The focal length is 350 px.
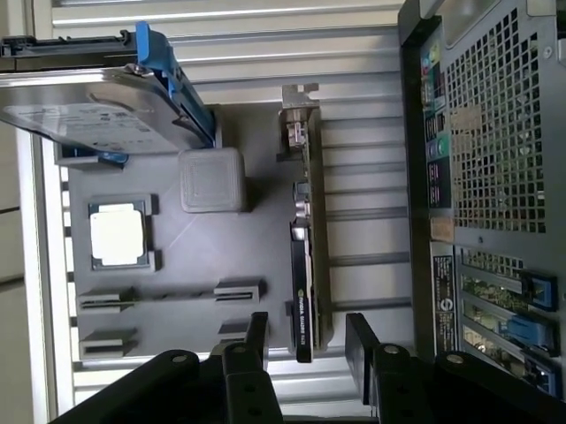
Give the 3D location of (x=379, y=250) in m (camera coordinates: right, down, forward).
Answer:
(0.083, 0.030, 0.303)

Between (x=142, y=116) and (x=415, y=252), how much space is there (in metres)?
0.224

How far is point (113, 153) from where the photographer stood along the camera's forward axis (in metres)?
0.280

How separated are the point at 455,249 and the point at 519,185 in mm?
120

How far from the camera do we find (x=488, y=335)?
226 mm

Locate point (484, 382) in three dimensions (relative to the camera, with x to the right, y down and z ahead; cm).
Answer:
(5.4, 4.5, 9.4)

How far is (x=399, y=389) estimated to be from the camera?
8.6 centimetres

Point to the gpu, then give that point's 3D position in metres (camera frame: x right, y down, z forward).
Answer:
(305, 266), at (0.014, 0.032, 0.223)

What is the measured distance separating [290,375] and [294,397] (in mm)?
19

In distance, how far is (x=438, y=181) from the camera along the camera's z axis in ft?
0.863

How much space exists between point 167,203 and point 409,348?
0.243 m

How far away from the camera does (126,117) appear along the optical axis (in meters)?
0.197

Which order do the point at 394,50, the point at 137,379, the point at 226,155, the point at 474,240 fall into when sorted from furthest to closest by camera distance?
1. the point at 394,50
2. the point at 474,240
3. the point at 226,155
4. the point at 137,379

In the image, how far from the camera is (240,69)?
30.2cm

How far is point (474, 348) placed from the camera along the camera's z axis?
10.06 inches

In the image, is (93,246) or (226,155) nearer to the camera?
(226,155)

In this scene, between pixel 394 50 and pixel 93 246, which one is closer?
pixel 93 246

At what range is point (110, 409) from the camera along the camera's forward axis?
79 mm
